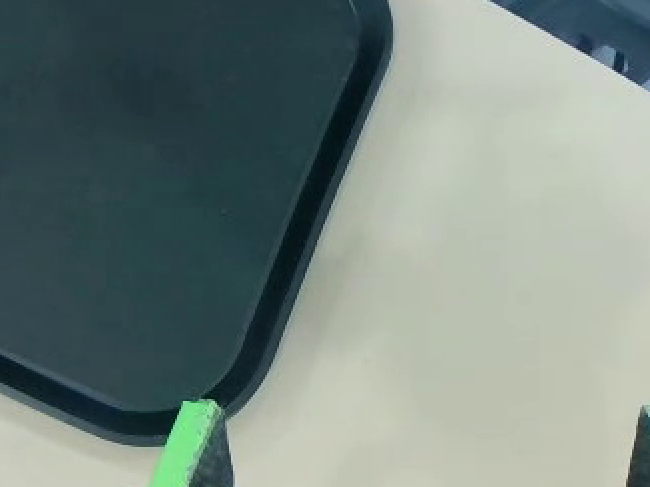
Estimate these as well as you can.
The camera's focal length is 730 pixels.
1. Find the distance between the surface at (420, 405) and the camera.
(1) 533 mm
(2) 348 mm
2
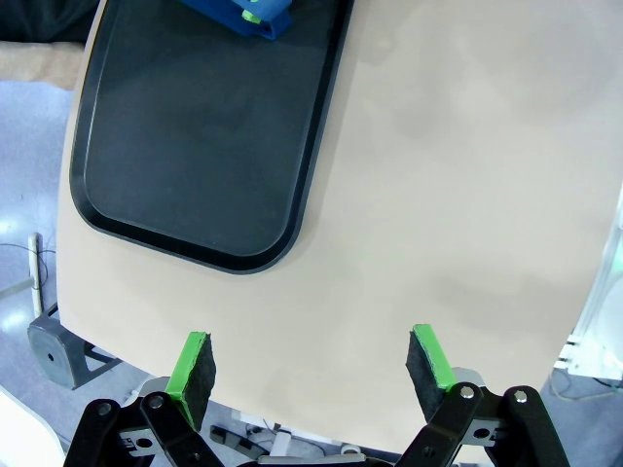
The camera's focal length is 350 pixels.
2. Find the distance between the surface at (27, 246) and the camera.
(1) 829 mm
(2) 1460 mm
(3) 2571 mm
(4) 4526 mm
2
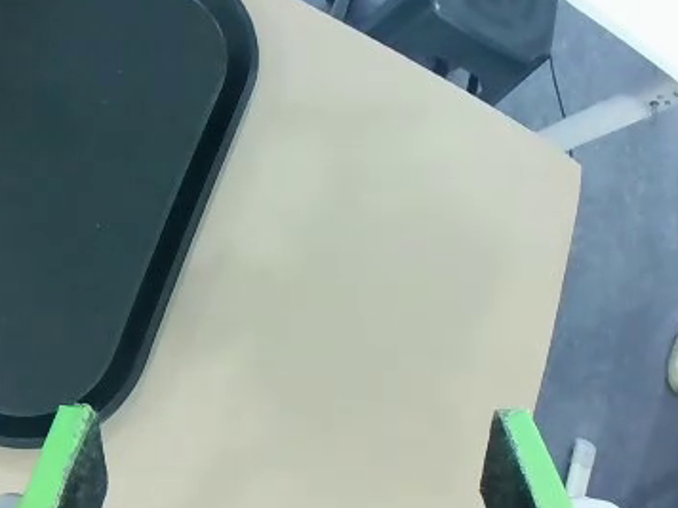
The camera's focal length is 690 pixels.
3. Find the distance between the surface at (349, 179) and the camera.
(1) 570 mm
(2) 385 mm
2
